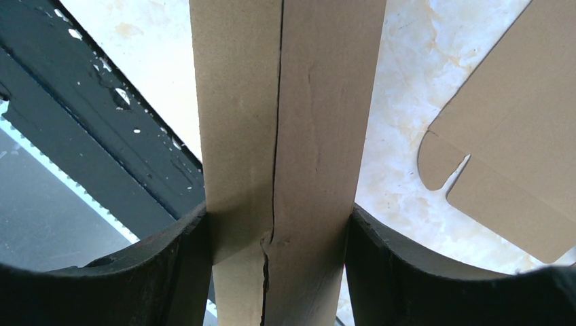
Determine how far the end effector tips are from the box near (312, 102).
about 0.074 m

